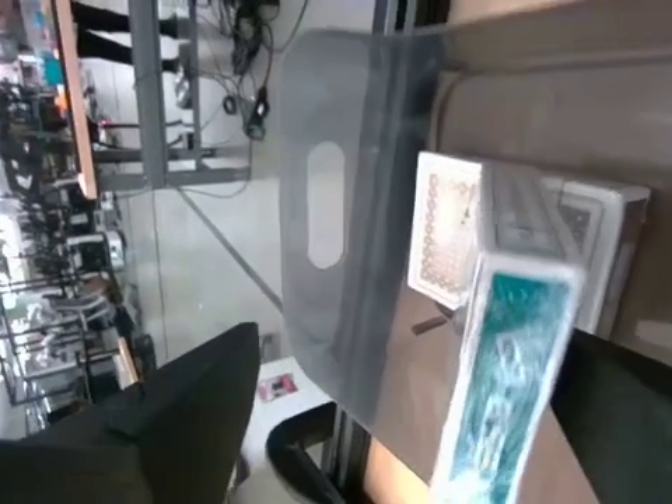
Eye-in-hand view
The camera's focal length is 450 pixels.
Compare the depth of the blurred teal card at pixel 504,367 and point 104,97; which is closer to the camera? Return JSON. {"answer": "blurred teal card at pixel 504,367"}
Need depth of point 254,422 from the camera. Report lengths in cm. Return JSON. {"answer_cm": 168.6}
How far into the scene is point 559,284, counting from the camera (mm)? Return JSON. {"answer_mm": 73}
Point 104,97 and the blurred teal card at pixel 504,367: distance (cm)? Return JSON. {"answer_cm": 351.9}
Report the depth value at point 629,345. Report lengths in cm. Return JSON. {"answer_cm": 15.2}
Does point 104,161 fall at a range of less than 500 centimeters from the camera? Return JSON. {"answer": true}
